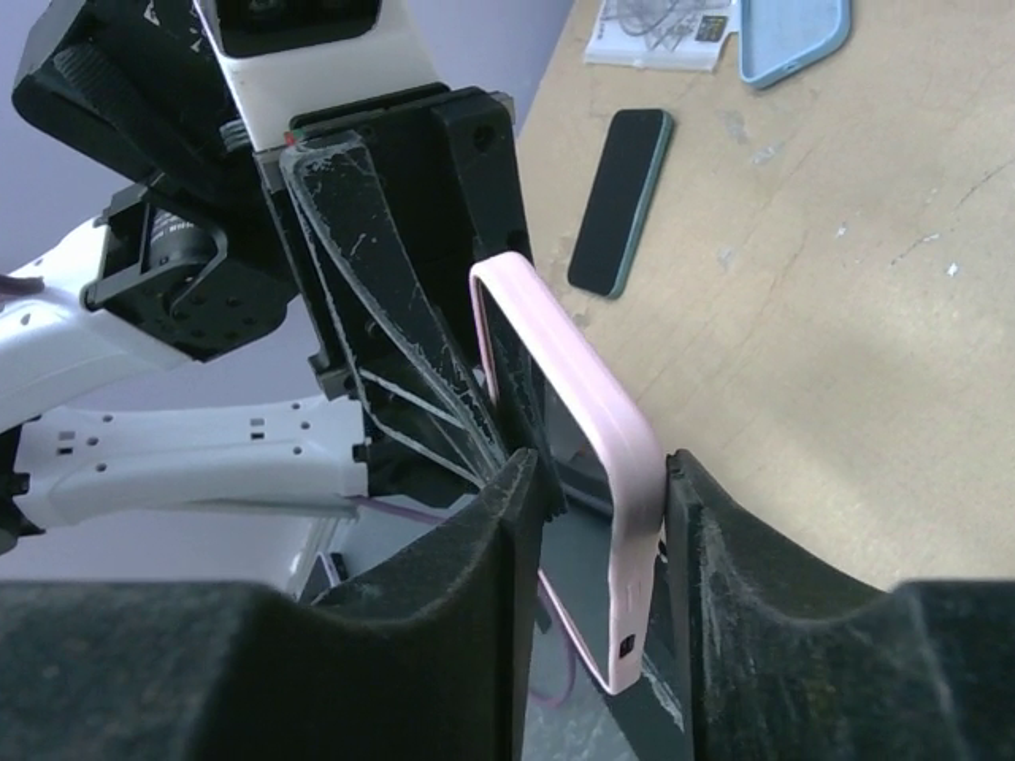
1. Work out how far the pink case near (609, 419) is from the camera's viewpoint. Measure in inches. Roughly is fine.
5 inches
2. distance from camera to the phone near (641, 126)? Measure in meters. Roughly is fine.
0.53 meters
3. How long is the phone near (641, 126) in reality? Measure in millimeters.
145 millimeters
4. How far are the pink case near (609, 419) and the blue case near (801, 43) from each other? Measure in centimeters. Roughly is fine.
39 centimeters
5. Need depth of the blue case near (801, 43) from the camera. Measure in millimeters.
426 millimeters
